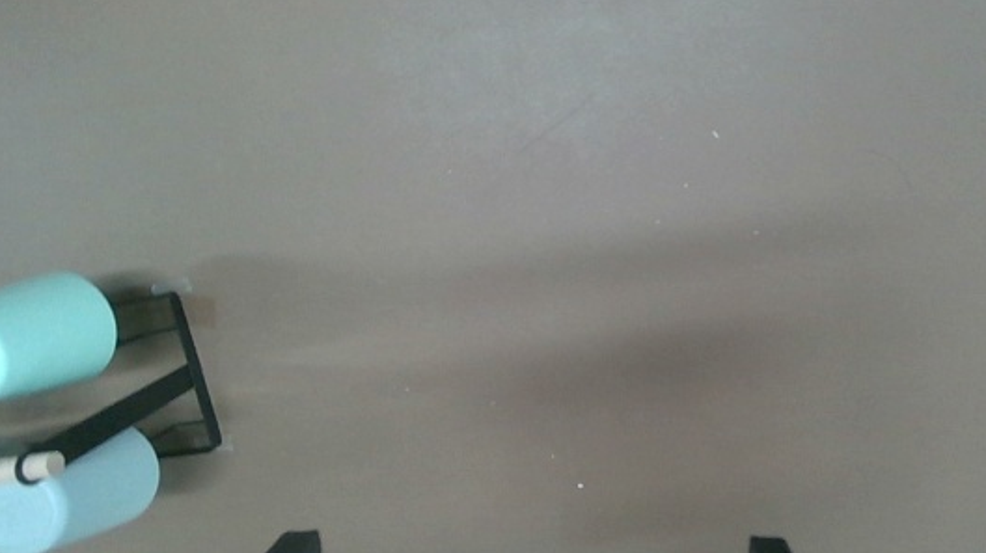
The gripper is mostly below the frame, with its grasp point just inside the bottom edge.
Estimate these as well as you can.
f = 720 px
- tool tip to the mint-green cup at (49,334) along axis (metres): 0.271
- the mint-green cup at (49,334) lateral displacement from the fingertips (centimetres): left by 31.2
